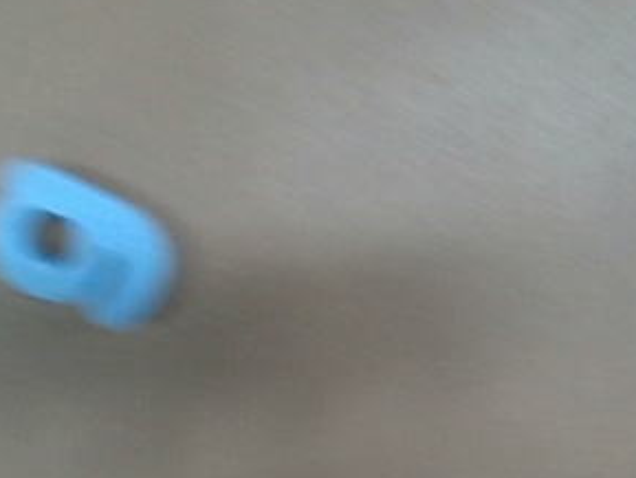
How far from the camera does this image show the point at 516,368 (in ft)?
0.548

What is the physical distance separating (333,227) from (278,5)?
44mm

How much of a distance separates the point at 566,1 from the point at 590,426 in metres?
0.084

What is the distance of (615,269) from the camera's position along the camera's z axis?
165mm

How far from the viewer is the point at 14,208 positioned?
6.64 inches

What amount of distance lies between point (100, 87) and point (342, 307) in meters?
0.064

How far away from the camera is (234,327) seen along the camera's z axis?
0.564ft

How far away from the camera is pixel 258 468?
172 millimetres

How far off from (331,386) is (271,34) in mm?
70

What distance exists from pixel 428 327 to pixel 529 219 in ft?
0.096

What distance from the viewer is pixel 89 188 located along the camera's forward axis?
16.8 centimetres

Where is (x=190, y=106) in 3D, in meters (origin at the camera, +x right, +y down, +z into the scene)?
(-0.025, -0.025, 0.171)

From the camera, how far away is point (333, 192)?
0.556 ft

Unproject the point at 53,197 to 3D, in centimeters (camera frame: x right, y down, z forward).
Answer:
(-5.0, -0.8, 16.7)

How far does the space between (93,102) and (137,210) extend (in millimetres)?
23

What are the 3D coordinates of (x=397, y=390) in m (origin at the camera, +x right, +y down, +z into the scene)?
(0.016, 0.031, 0.169)

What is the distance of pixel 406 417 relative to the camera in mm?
169

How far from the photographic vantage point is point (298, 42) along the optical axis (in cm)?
16.9
